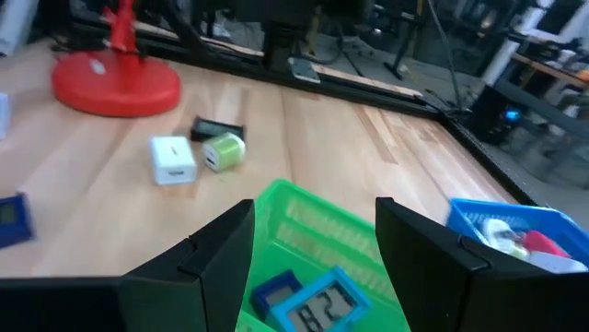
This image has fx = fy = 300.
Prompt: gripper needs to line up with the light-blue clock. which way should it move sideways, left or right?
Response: right

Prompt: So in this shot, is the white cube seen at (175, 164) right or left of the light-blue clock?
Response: left

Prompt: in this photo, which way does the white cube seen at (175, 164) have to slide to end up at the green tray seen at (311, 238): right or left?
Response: right

